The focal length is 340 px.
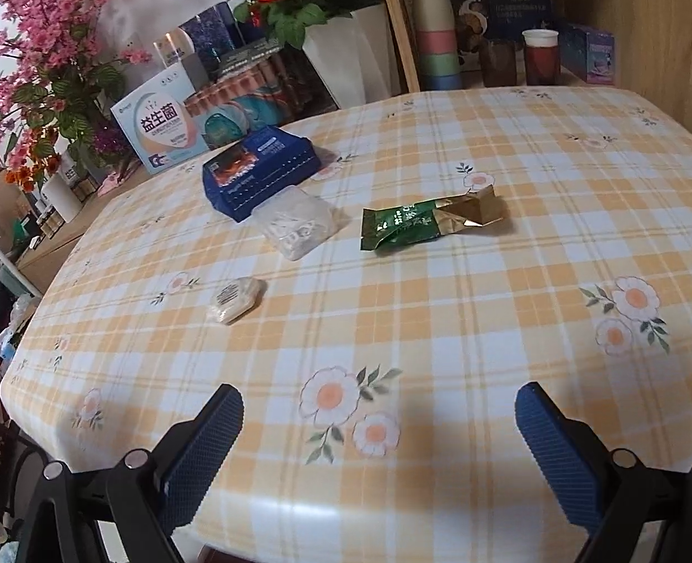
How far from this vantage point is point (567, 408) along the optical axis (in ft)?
0.479

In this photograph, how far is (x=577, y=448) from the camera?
0.208 ft

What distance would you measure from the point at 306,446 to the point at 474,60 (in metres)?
0.750

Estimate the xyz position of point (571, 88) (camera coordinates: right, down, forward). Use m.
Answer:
(0.358, -0.324, 0.406)

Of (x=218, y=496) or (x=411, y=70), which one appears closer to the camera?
(x=218, y=496)

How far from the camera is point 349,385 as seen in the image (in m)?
0.201

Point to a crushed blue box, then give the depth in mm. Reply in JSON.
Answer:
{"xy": [258, 173], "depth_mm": 359}

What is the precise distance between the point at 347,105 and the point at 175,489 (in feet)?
2.058

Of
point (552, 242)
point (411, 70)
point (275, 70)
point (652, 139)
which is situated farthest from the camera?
point (275, 70)

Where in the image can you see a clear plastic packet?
(300,223)

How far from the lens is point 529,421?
0.092m

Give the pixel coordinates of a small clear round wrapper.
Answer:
(236, 299)

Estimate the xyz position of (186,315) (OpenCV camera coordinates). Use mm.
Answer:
(-150, 30, 296)

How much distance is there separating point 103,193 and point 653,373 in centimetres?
138.3

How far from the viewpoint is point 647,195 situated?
0.717 ft

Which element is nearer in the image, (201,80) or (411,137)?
(411,137)

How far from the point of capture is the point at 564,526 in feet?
0.354

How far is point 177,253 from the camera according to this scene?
0.379 metres

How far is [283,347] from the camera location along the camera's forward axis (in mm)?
237

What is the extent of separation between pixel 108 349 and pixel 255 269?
20.2cm
